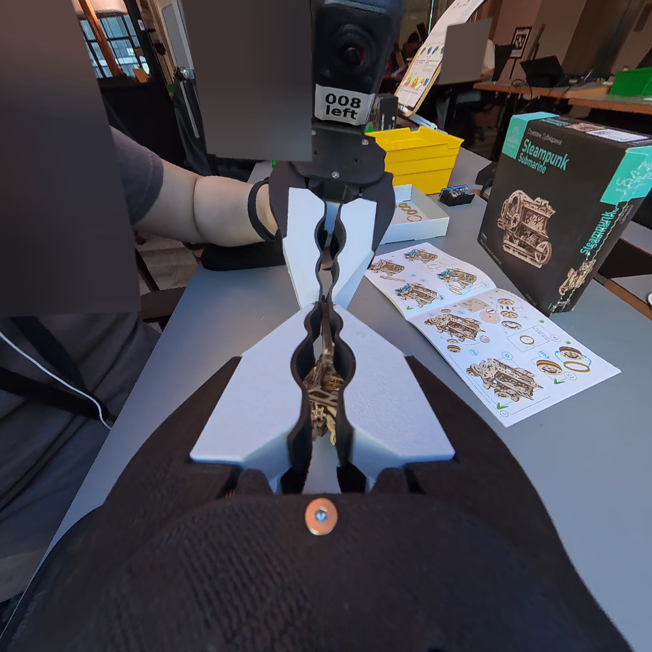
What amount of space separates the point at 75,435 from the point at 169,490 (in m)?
0.301

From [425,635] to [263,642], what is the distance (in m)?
0.022

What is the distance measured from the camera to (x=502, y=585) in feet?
0.138

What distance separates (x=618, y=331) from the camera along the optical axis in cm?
30.0

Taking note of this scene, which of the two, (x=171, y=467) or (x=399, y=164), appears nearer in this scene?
(x=171, y=467)

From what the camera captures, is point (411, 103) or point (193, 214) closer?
point (193, 214)

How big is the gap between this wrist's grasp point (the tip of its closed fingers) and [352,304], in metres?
0.222

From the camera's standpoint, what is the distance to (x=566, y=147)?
0.882 feet

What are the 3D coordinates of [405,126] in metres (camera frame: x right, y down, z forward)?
(0.391, -0.978, 1.344)

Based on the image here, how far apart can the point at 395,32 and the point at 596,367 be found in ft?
1.068

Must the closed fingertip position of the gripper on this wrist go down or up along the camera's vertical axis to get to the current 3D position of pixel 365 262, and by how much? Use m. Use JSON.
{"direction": "up", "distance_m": 0.029}

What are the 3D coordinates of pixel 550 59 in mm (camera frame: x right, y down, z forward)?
(1402, -1662, 1704)

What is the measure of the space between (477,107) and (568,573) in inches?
187.25

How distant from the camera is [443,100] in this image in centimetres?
358.5

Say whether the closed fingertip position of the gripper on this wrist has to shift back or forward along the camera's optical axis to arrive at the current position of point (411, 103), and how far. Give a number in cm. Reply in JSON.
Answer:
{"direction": "forward", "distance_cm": 91.8}

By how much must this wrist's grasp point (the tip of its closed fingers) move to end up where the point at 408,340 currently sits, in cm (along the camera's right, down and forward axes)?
(9.7, 2.9, 16.3)

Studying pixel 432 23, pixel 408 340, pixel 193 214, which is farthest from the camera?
pixel 432 23

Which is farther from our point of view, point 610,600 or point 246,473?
point 610,600

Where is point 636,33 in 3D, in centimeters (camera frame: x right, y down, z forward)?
(471.1, -442.8, 414.5)

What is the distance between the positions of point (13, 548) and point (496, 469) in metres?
0.404

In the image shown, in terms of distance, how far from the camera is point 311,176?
192 mm

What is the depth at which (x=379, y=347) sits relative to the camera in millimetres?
99

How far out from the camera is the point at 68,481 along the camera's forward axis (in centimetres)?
25.8

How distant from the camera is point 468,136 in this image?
12.090ft

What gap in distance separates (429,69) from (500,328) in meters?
1.215

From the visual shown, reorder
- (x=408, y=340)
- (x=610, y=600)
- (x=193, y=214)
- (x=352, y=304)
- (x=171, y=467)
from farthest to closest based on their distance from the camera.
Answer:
(x=193, y=214), (x=352, y=304), (x=408, y=340), (x=610, y=600), (x=171, y=467)

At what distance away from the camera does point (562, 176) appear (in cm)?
27.5
